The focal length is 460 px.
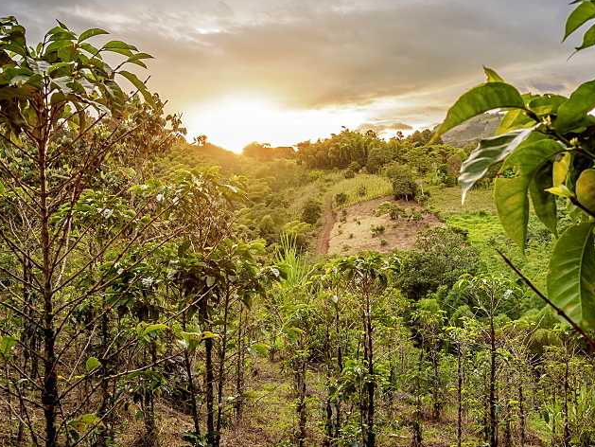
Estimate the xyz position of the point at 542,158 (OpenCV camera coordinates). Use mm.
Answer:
(376, -99, 653)

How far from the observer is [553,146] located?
24.8 inches

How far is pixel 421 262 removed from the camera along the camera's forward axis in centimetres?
979

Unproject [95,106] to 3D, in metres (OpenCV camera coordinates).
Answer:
(-0.64, -0.38, 1.55)

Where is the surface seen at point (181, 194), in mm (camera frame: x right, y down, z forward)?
(-761, -200, 3205)

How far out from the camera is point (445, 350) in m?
7.45

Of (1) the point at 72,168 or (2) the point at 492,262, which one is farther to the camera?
(2) the point at 492,262

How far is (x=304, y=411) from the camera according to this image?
5508 millimetres

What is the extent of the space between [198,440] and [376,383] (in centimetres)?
179

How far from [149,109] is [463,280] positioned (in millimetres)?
2946

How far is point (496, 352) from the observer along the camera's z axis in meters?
3.89

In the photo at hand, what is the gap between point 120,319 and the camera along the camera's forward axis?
3316 millimetres

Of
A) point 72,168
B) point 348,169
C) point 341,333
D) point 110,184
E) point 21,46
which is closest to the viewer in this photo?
point 21,46

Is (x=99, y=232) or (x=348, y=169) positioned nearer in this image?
(x=99, y=232)

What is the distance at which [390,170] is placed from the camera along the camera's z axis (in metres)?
19.2

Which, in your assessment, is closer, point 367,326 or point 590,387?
point 367,326

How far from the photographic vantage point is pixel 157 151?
10.1 feet

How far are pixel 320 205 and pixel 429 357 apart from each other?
12.1 metres

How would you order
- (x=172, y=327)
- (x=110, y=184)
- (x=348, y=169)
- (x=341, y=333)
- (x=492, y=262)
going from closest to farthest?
(x=172, y=327), (x=110, y=184), (x=341, y=333), (x=492, y=262), (x=348, y=169)

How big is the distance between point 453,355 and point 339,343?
2.32m

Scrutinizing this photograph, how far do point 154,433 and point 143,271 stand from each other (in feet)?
11.5

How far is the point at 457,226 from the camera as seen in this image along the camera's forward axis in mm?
13643

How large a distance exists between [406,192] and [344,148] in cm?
1063
